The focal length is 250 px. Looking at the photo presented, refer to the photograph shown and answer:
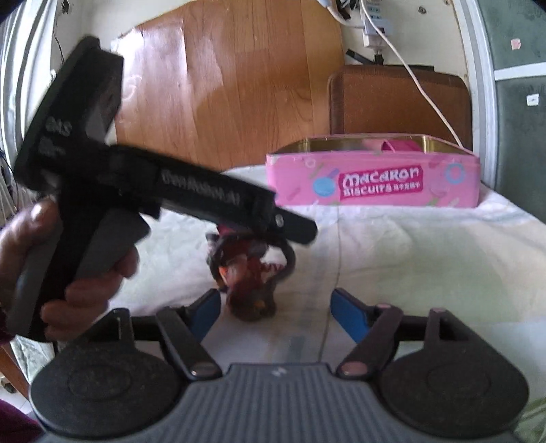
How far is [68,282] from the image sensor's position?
3.97 inches

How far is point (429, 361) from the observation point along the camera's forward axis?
0.053 m

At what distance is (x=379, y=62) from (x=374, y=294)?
571mm

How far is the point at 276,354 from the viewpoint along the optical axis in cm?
13.3

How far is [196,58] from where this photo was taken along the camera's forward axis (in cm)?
53.6

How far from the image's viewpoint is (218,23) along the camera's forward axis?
48.0cm

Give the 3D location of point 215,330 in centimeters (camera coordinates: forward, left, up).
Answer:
(15.3, 4.2, -6.1)

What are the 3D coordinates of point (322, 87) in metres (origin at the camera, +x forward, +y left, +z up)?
(0.521, -0.102, 0.353)

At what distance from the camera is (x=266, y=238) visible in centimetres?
13.3

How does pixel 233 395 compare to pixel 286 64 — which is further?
pixel 286 64

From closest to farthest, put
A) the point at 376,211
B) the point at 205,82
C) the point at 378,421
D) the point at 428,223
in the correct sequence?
the point at 378,421 < the point at 428,223 < the point at 376,211 < the point at 205,82

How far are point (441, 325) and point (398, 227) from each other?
176mm

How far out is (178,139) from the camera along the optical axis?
659 millimetres

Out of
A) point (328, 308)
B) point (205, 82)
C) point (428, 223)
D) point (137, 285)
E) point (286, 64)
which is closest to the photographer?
point (328, 308)

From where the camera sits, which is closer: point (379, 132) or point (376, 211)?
point (376, 211)

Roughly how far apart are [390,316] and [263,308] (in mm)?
87

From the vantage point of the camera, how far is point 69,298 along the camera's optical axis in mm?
102

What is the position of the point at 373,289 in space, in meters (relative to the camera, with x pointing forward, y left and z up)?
(0.164, -0.065, -0.037)

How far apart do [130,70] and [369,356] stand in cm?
93.5

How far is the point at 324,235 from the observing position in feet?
0.783

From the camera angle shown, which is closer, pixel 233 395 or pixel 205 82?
pixel 233 395

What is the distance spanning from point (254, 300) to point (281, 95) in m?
0.557

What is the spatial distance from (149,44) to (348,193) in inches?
29.94
